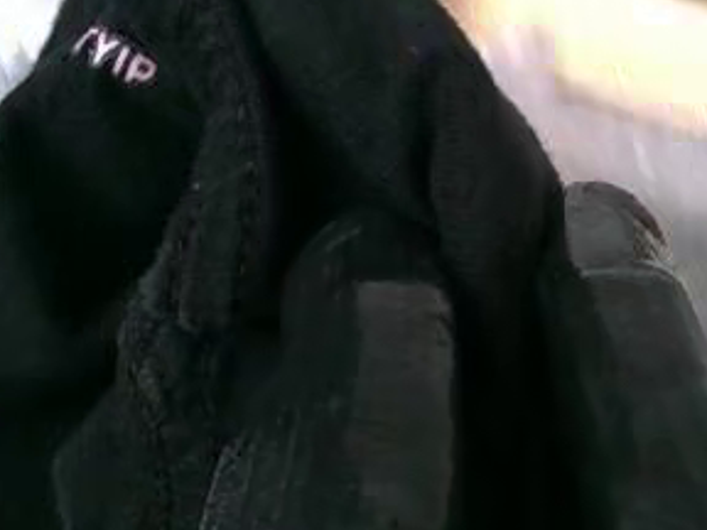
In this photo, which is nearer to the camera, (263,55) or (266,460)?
(266,460)

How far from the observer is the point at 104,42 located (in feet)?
0.375

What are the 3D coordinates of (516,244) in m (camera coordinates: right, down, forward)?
(0.013, -0.002, 0.082)

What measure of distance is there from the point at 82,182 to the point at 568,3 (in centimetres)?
43.4

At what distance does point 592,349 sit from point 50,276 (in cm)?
7.5

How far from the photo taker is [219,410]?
0.302ft

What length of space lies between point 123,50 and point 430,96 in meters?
0.043

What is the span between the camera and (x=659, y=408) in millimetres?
62

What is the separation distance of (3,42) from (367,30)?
17.2 cm

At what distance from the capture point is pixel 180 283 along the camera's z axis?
9.5 cm

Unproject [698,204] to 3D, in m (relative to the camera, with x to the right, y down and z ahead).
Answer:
(0.070, -0.012, 0.202)

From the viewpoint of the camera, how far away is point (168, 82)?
0.360ft

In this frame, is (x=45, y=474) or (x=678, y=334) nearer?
(x=678, y=334)

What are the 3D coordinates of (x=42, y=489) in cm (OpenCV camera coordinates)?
(-3.5, 2.5, 11.8)

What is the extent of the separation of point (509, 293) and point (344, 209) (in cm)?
1.7

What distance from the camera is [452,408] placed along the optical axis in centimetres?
6.4

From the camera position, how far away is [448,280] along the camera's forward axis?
7.9 centimetres

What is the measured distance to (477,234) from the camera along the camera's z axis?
82mm

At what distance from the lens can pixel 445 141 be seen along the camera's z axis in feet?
0.277
